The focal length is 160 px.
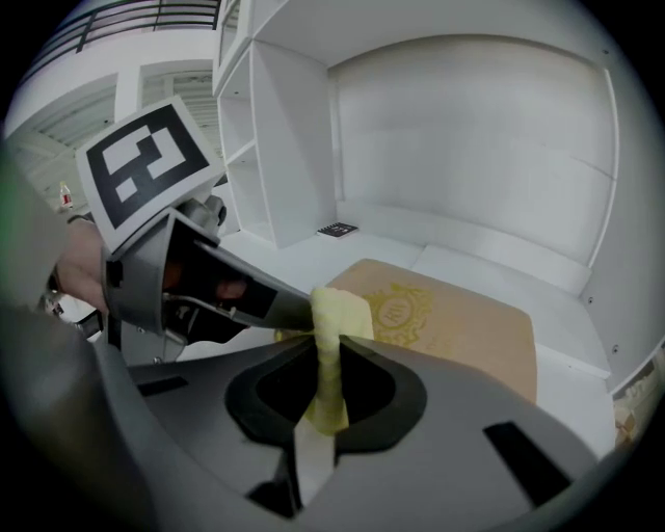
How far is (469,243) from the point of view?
0.276 meters

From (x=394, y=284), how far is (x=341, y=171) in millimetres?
427

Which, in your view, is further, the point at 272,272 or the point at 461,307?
the point at 272,272

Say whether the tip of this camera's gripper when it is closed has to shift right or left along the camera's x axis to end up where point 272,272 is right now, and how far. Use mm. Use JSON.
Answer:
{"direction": "left", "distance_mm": 108}

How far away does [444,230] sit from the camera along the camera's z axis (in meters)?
0.308

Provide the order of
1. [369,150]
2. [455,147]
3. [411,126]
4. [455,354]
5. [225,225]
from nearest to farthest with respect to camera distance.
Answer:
[455,354] < [455,147] < [411,126] < [369,150] < [225,225]

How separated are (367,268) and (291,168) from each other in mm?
297

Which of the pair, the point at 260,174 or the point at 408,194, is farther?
the point at 408,194

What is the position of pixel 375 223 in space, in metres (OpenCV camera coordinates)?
(0.121, -0.104, 0.422)

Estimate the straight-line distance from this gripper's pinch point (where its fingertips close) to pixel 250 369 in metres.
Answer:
0.061

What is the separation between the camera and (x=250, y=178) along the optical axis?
490 mm

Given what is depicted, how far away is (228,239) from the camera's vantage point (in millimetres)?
477

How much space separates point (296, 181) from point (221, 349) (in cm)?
36.6

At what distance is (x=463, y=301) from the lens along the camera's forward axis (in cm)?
13.2

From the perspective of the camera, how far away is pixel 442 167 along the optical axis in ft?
0.903

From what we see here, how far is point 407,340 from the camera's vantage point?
0.110 meters

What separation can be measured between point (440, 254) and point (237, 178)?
0.642 m

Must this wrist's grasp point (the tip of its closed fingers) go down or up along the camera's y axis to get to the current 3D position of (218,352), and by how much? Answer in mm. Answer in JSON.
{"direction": "down", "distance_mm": 55}

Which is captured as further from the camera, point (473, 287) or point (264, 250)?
point (264, 250)

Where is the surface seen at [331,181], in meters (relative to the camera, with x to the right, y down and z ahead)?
(-0.001, -0.237, 0.434)

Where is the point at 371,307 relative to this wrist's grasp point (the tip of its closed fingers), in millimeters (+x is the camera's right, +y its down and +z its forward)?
(45, -9, 38)

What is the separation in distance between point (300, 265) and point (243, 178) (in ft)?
1.397

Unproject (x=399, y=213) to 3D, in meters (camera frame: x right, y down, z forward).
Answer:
(0.169, -0.120, 0.366)

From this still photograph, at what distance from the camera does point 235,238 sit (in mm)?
477

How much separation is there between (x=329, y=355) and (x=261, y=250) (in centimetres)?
35.2

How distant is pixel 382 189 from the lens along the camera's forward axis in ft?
1.296

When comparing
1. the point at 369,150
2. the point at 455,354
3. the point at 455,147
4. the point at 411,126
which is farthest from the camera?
the point at 369,150
